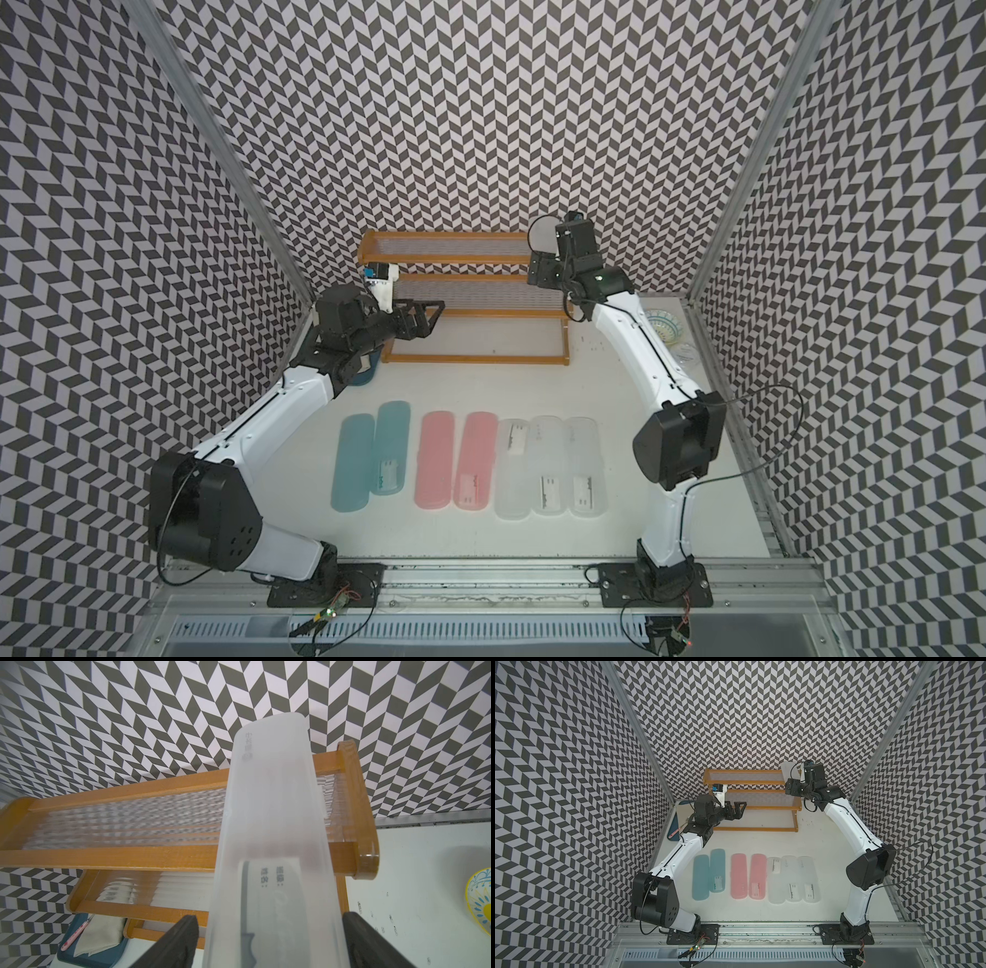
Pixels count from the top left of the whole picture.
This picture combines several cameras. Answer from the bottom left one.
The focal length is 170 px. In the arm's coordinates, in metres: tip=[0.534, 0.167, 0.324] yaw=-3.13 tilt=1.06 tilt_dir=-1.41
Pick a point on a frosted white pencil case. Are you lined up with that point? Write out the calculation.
Frosted white pencil case: pixel (268, 809)
Where the gripper would land if lowered straight down: (298, 935)
Offset right in the picture: about 0.006 m, after correcting for the viewing angle (in raw pixels, the point is left of the landing spot)
Offset up in the picture: about 0.062 m
Picture right, in the arm's axes = (cos(yaw), sin(yaw)) = (cos(-3.13), sin(-3.13)) = (-1.000, -0.012)
Picture up, in the arm's axes = (-sin(yaw), cos(yaw)) = (0.012, -1.000)
Move = offset right * picture right + offset up * picture up = 0.006 * (-1.000, -0.012) + 0.062 * (0.012, -1.000) = (-0.005, -0.062) m
New position = tip + move = (0.534, 0.167) + (-0.005, -0.062) = (0.529, 0.105) m
Length of the move = sqrt((-0.005)^2 + (-0.062)^2) = 0.062 m
Lined up (within 0.02 m)? 0.062 >= 0.02, so no
